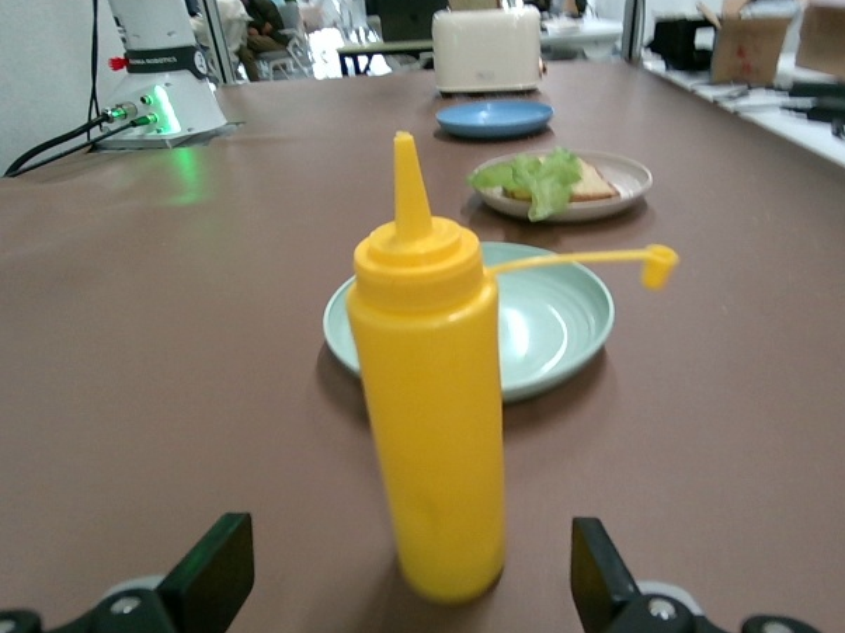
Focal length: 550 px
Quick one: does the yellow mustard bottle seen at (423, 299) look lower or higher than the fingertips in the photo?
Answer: higher
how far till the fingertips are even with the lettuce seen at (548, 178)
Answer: 39.6 centimetres
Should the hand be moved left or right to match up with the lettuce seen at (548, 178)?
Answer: right
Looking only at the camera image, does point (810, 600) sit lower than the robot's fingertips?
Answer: yep
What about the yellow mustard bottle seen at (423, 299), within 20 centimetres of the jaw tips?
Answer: yep
